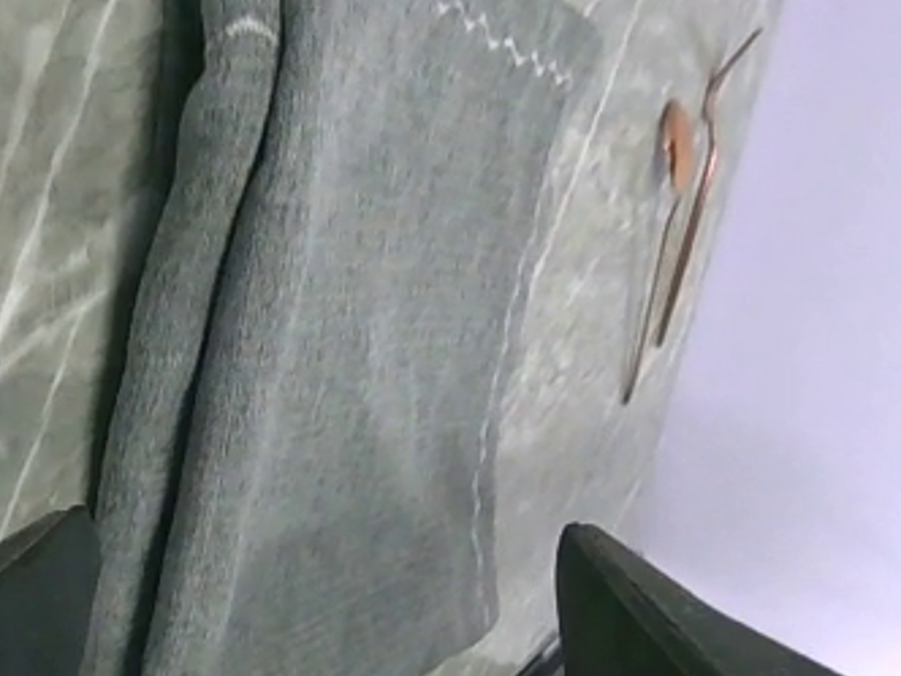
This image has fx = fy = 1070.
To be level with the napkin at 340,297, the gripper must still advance 5 in.
